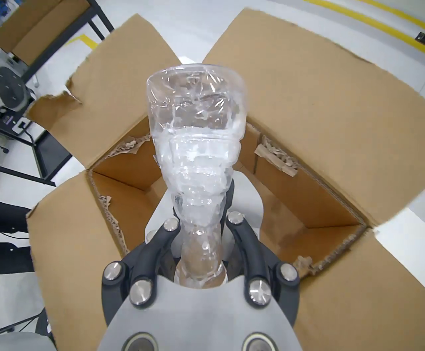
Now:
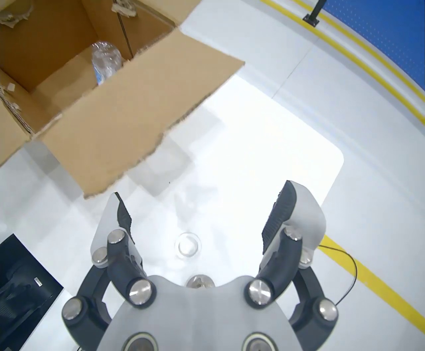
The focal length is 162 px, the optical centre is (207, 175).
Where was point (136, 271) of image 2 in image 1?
on the gripper
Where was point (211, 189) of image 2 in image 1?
out of view
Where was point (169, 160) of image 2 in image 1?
hidden
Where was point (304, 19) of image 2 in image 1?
[417, 37]
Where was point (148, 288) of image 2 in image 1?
on the gripper
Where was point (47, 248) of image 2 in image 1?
out of view
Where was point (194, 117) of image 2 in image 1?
hidden
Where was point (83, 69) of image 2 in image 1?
hidden
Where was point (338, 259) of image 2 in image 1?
out of view
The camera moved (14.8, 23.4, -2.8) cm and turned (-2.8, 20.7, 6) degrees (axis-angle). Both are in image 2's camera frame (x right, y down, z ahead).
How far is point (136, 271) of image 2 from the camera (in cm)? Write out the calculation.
Same point in image 1: it moves with the camera, so can't triangulate
Depth by eye ≈ 6.6 cm
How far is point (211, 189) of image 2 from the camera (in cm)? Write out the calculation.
Same point in image 1: out of view, so can't triangulate
Depth by eye ≈ 32.9 cm
